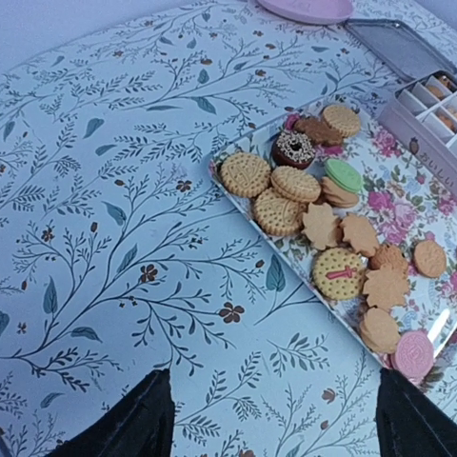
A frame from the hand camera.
- Should the camera pan left to bring the pink cookie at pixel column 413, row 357 to the centre of the shot?
Options: no | yes
- no
- Suppose another picture is butted against this photo's left edge. Is the pink cookie nearer that shared border than the opposite edge?
Options: no | yes
- no
